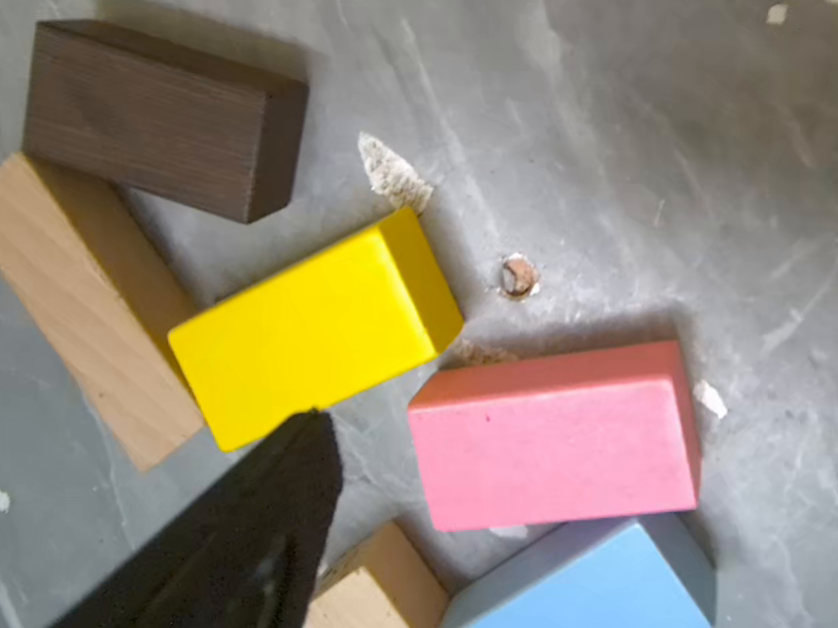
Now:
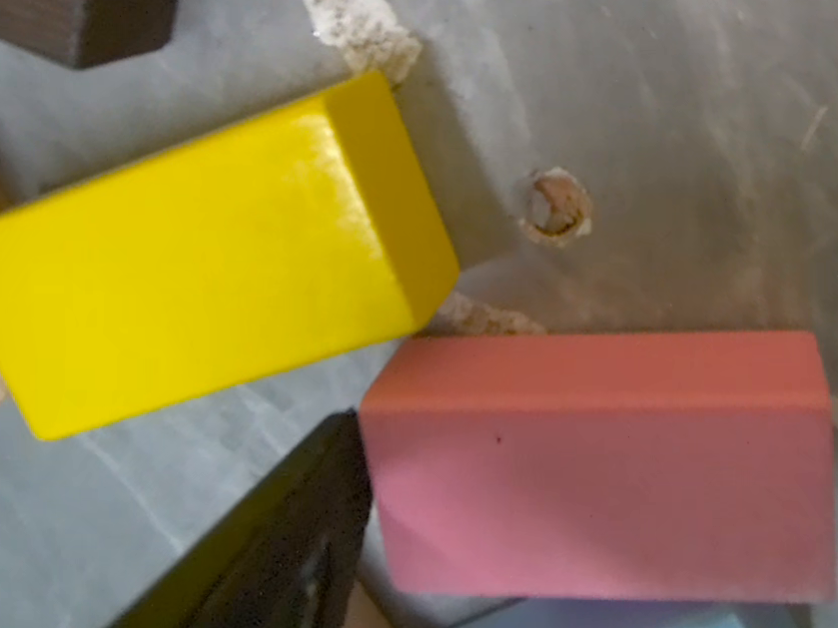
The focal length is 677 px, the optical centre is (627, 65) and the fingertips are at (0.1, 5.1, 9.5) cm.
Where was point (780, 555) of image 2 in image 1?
[659, 479]
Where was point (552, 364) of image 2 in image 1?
[520, 375]
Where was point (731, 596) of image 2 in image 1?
[633, 510]
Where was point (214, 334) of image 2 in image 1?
[320, 373]
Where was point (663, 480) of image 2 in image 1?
[586, 437]
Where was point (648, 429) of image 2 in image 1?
[573, 404]
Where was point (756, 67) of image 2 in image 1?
[621, 181]
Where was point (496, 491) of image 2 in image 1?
[488, 456]
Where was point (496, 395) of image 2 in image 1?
[486, 396]
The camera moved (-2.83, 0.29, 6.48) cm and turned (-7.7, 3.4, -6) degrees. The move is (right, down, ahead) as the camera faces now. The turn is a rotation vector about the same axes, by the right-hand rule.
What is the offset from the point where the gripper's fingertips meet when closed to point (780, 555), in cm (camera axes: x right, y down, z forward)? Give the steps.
In image 1: (659, 479)
Lens distortion: small
Corrected for the turn = (659, 479) rotated by (7.7, -3.4, 6) degrees = (582, 362)
Parallax in x = 582 - 780 = -198 px
Pixels from centre = 582 - 627 = -45 px
Depth = (focal length × move right - pixels from centre × move ahead) / parallax = (677 × (-2.83) - (-45) × 6.48) / (-198) = (-1915.91 - (-291.6)) / (-198) = -1624.31 / (-198) = 8.2 cm
Right of the camera ≈ 1.8 cm
Down from the camera ≈ 5.6 cm
Offset = (right, down, depth) - fingertips = (1.8, 5.6, 8.2) - (0.1, 5.1, 9.5) = (1.7, 0.5, -1.3) cm
Between the fingers? yes
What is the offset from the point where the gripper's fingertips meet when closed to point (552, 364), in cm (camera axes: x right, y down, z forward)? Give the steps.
In image 1: (520, 375)
Lens distortion: small, but non-square pixels can throw off triangulation
Depth ≈ 9.1 cm
Right of the camera ≈ -1.0 cm
Down from the camera ≈ 3.8 cm
Offset = (right, down, depth) - fingertips = (-1.0, 3.8, 9.1) - (0.1, 5.1, 9.5) = (-1.1, -1.3, -0.4) cm
Between the fingers? maybe
